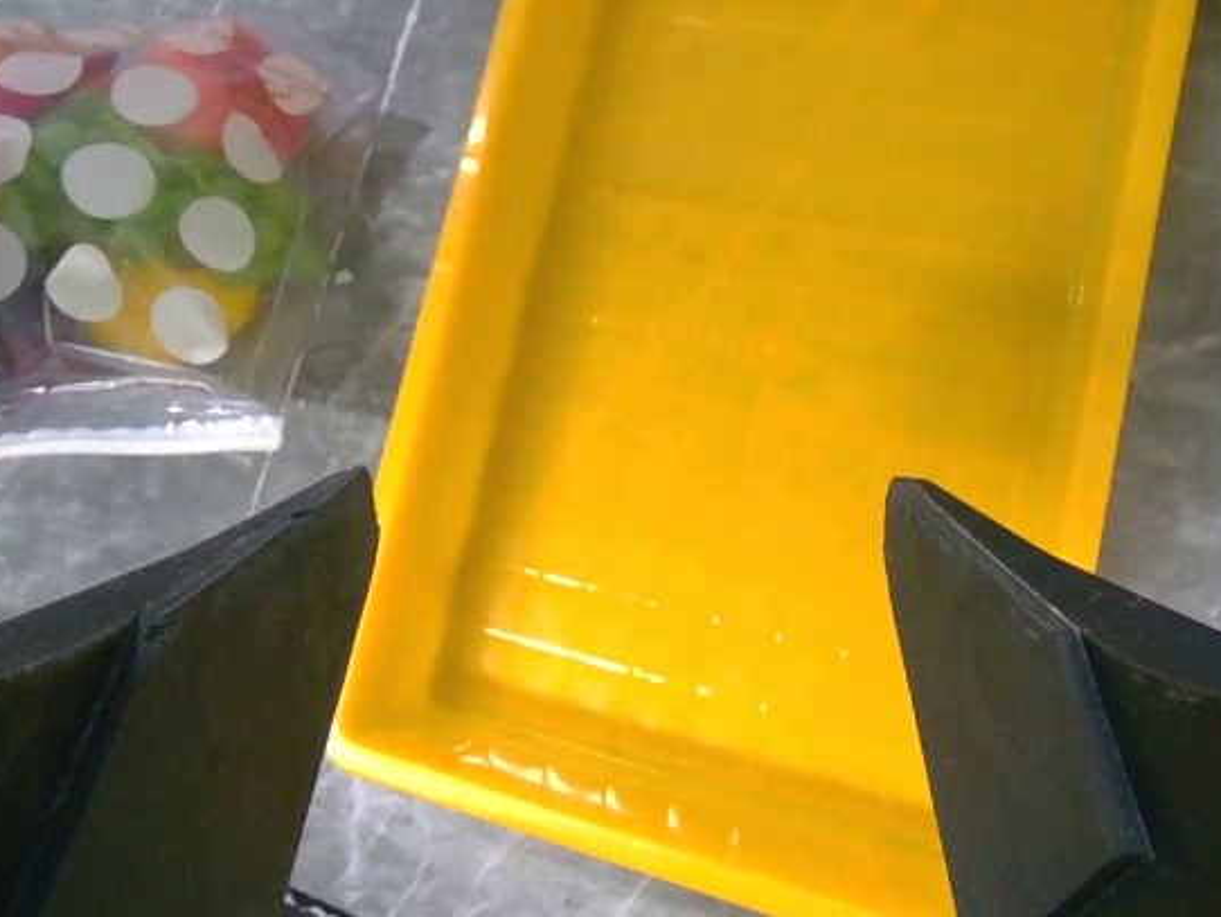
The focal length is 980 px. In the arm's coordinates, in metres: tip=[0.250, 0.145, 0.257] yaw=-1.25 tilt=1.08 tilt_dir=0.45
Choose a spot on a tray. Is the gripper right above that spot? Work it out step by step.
Tray: pixel (794, 262)
Where the gripper would land: (804, 540)
Offset right in the image: about -0.001 m
Offset up in the image: about 0.112 m
Image right, in the arm's axes = (cos(yaw), sin(yaw)) = (cos(-1.25), sin(-1.25)) = (0.315, -0.949)
Image up, in the arm's axes = (-sin(yaw), cos(yaw)) = (0.949, 0.315)
Move = offset right * image right + offset up * image up = -0.001 * (0.315, -0.949) + 0.112 * (0.949, 0.315) = (0.106, 0.036) m
Target = tip + move = (0.250, 0.145) + (0.106, 0.036) = (0.356, 0.181) m
Distance to move = sqrt(0.106^2 + 0.036^2) = 0.112 m
Lined up (within 0.02 m)? 0.112 >= 0.02, so no
